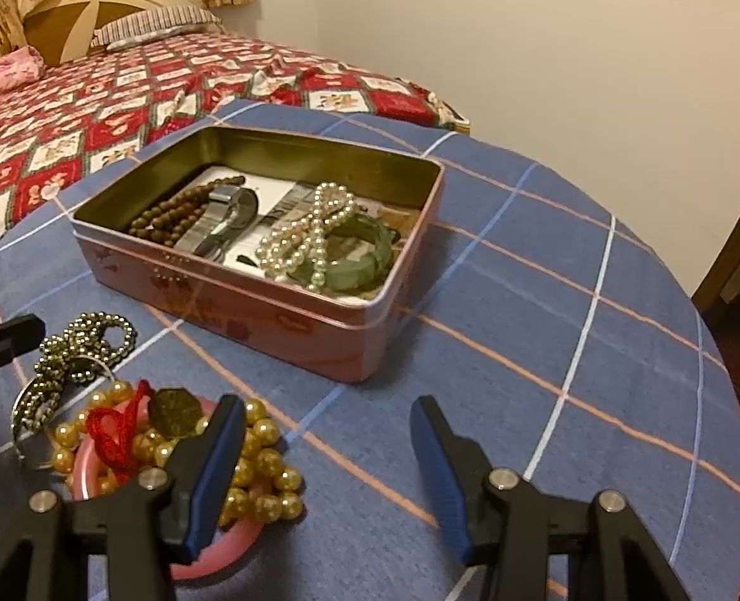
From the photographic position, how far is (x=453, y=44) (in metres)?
1.293

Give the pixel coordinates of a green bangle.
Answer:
(360,265)

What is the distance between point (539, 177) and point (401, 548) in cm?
32.9

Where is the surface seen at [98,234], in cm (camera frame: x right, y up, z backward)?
(-14.6, 3.7, -17.1)

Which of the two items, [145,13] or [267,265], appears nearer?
[267,265]

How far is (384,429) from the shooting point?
15.8 centimetres

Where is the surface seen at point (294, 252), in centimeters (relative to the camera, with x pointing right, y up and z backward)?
(-3.9, 2.6, -20.0)

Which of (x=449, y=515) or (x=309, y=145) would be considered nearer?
(x=449, y=515)

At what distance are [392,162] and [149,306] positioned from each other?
0.180 metres

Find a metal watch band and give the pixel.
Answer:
(224, 221)

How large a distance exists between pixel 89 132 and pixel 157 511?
51.9 cm

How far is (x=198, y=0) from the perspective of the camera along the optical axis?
147.8 cm

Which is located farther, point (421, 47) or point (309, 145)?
point (421, 47)

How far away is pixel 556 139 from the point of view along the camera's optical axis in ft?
3.748

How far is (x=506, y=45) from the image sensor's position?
1.109 metres

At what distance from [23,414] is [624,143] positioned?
137.4 centimetres

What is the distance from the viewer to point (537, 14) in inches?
37.13

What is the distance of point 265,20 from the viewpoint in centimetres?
183.5

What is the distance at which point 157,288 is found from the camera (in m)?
0.180

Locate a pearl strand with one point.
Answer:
[307, 239]

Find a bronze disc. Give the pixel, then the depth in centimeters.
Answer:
(172,410), 12.8 centimeters
